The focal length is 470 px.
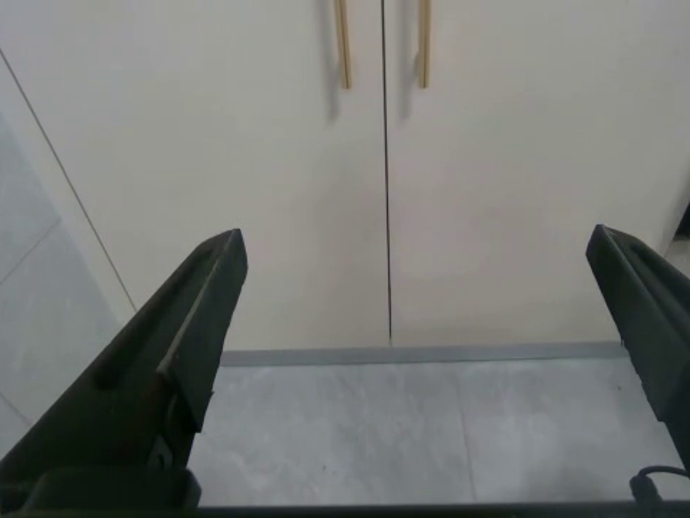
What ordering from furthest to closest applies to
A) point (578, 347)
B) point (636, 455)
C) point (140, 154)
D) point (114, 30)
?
1. point (578, 347)
2. point (636, 455)
3. point (140, 154)
4. point (114, 30)

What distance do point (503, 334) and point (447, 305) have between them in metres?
0.124

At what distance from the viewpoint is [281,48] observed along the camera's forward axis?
1.649 ft

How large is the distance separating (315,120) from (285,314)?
33.0 centimetres

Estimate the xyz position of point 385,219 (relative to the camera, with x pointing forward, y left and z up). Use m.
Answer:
(0.635, -0.056, 0.053)

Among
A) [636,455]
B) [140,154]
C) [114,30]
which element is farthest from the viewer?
[636,455]

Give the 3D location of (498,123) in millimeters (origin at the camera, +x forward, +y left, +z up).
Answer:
(538, -179, 159)

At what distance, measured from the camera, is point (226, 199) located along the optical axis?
0.626 metres

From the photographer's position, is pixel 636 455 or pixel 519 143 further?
pixel 636 455

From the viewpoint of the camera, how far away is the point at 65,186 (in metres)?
0.630

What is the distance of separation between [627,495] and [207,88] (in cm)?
82.1

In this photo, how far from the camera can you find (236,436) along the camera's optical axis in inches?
31.96

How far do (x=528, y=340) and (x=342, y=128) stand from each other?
1.577 ft

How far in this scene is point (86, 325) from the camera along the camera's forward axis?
707mm

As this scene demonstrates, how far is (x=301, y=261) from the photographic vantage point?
0.688 m

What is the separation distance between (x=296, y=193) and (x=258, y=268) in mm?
143

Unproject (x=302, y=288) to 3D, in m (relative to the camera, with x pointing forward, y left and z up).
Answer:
(0.721, 0.063, -0.045)

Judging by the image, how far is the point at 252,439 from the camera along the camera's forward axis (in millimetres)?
805

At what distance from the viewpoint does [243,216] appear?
2.110 ft

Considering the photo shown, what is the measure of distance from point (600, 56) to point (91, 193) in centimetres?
63.1

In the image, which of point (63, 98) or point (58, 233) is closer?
point (63, 98)

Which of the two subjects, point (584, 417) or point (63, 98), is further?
point (584, 417)

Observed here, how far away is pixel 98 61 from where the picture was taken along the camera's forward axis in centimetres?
52.5
